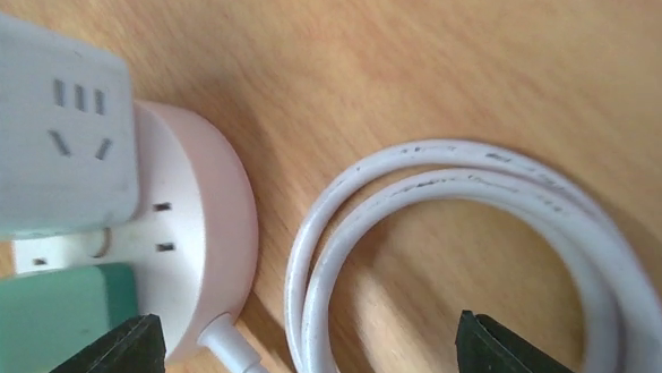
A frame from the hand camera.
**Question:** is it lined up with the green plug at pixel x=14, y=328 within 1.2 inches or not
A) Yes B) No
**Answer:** B

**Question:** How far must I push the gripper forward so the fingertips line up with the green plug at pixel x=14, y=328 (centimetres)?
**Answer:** 1.1 centimetres

